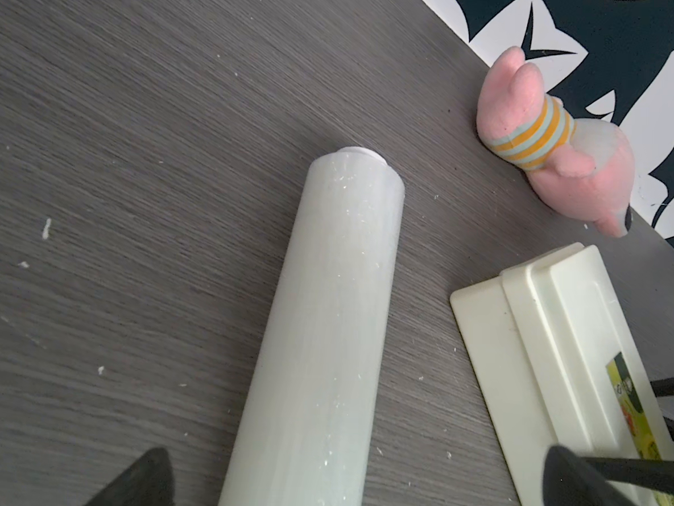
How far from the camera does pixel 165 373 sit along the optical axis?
0.635ft

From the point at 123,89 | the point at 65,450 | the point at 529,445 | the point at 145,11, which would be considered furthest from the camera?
the point at 529,445

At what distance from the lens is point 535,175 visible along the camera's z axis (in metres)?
0.395

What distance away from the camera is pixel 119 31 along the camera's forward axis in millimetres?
232

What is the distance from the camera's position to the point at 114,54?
22.7cm

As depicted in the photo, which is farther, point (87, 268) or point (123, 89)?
point (123, 89)

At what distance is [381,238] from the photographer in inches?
8.24

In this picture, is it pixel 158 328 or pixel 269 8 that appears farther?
pixel 269 8

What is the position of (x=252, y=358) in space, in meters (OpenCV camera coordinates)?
(-0.047, 0.056, 0.218)

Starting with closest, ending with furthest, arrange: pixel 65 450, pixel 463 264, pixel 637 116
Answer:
1. pixel 65 450
2. pixel 463 264
3. pixel 637 116

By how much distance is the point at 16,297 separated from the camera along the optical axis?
6.80 inches

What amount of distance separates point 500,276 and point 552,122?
0.177 meters

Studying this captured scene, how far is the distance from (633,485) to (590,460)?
2.6 centimetres

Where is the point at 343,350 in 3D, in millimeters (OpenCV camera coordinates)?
(4, 43, 181)

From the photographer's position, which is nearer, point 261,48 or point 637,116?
point 261,48

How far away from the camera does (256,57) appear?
11.00 inches

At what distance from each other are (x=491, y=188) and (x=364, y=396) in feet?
0.935

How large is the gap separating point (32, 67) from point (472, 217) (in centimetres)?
33.2

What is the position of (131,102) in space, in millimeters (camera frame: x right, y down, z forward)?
(-118, -81, 223)

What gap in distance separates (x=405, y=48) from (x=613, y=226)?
27.4 cm

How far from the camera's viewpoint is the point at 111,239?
198 millimetres

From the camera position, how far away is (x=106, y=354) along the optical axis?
0.184m

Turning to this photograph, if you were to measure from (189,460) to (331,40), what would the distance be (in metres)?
0.306
